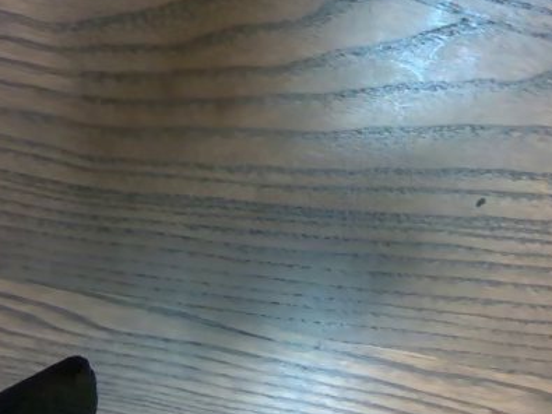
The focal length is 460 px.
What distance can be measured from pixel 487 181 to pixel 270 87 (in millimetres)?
78

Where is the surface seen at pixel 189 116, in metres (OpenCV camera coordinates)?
(-0.027, -0.028, 0.147)

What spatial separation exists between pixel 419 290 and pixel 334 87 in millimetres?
79

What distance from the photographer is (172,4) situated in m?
0.137

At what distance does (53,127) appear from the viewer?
150 mm

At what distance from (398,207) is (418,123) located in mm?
29

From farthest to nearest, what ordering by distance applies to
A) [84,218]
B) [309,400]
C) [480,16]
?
[309,400]
[84,218]
[480,16]

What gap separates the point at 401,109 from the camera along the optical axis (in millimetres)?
142

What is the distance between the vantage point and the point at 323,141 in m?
0.147

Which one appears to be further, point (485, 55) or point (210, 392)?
point (210, 392)

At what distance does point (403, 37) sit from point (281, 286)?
92mm

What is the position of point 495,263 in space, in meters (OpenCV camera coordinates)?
(0.080, 0.021, 0.157)

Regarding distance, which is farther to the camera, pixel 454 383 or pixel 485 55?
pixel 454 383

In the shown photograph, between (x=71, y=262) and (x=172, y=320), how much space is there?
1.59 inches

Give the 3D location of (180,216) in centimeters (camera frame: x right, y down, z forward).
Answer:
(-3.1, 0.3, 15.8)

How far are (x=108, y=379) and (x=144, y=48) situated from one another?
4.88 inches

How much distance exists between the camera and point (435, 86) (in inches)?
5.47

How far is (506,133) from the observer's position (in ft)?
0.466

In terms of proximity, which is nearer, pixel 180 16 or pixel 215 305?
pixel 180 16

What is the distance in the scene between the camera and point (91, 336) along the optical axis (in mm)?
175

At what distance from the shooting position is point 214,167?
0.152 m

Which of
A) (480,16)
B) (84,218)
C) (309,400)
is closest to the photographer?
(480,16)

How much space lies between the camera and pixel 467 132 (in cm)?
14.3
